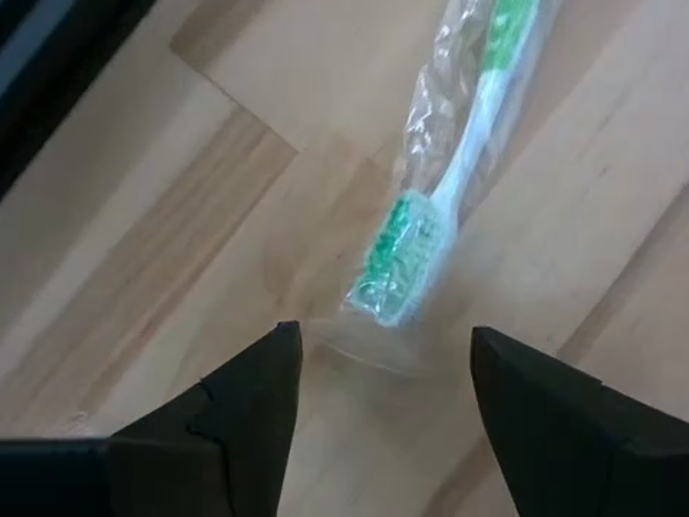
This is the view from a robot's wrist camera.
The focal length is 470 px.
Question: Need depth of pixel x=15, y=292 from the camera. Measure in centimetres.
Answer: In camera coordinates, pixel x=15, y=292 has a depth of 11.8cm.

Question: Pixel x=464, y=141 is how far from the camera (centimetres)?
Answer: The distance from the camera to pixel x=464, y=141 is 11.4cm.

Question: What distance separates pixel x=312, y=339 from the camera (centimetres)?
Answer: In camera coordinates, pixel x=312, y=339 has a depth of 11.6cm.

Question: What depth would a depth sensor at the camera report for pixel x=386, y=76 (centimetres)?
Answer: From where the picture was taken, pixel x=386, y=76 is about 11.6cm away.

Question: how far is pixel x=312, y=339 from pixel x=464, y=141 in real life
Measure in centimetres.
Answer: Measured point to point, pixel x=464, y=141 and pixel x=312, y=339 are 6.2cm apart.

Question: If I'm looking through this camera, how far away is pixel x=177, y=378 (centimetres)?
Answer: The distance between the camera and pixel x=177, y=378 comes out to 11.7cm.

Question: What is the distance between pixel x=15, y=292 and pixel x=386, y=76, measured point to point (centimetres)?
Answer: The straight-line distance between pixel x=15, y=292 and pixel x=386, y=76 is 11.0cm.

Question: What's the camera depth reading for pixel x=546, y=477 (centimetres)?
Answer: Along the camera's viewing axis, pixel x=546, y=477 is 7.4cm out.

